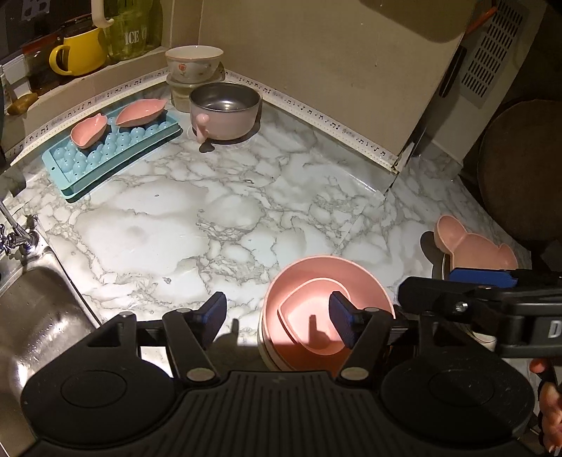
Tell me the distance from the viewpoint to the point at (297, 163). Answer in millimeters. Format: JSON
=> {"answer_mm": 436}
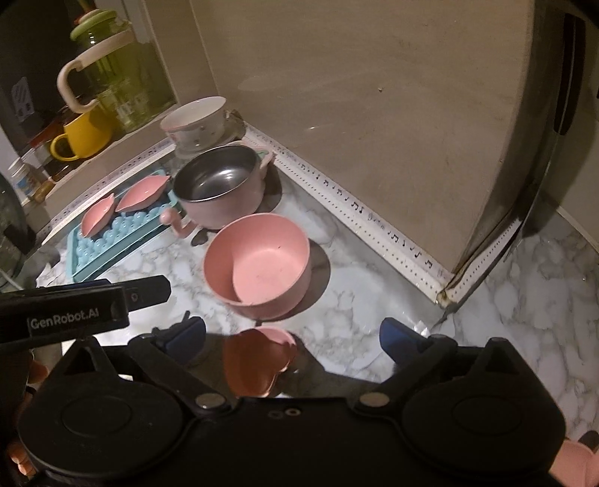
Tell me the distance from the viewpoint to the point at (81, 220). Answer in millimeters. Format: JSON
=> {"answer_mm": 422}
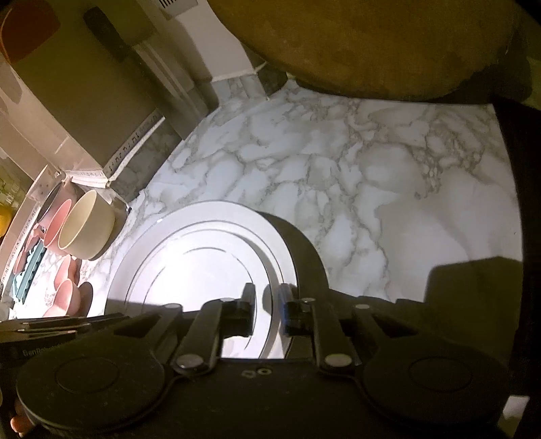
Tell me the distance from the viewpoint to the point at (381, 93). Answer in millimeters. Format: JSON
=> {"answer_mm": 267}
